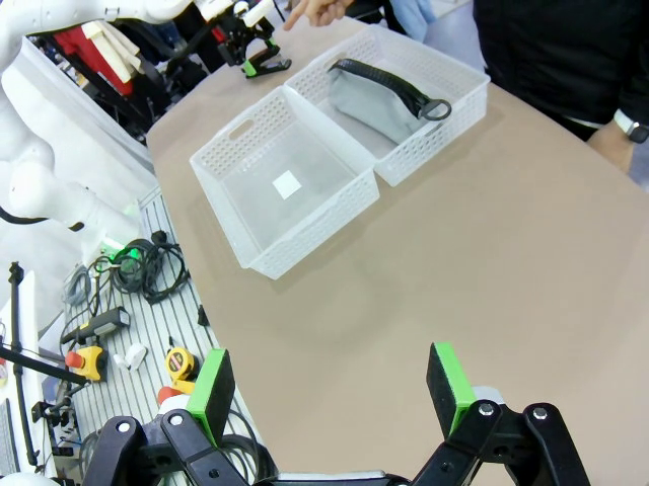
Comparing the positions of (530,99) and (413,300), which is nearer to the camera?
(413,300)

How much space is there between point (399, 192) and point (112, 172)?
186.4cm

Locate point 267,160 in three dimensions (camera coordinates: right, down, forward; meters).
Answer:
(-0.103, -0.162, 0.641)

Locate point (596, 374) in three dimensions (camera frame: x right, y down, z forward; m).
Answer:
(0.293, 0.133, 0.305)

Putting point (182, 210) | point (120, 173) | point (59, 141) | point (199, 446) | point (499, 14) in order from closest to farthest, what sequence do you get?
1. point (199, 446)
2. point (499, 14)
3. point (182, 210)
4. point (59, 141)
5. point (120, 173)

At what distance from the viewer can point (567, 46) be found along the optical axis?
1.318 ft

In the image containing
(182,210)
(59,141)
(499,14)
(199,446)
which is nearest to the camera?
(199,446)

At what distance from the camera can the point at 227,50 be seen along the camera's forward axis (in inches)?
27.02

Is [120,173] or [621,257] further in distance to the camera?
[120,173]

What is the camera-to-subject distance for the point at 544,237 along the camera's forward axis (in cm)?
39.5

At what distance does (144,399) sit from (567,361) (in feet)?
2.523

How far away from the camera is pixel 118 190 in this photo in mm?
1895

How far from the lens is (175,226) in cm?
66.9

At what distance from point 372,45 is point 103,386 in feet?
3.193

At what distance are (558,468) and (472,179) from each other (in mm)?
452

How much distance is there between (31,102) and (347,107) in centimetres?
162.1

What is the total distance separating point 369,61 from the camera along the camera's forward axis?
2.123ft

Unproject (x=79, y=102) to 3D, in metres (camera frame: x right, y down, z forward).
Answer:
(-1.335, -0.808, 1.580)

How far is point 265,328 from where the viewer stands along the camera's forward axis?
1.620 ft

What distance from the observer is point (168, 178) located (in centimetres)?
75.3

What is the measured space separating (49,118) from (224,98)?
1.256 m

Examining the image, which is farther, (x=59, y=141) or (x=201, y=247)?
(x=59, y=141)

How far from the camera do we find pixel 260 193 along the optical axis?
61.0 cm
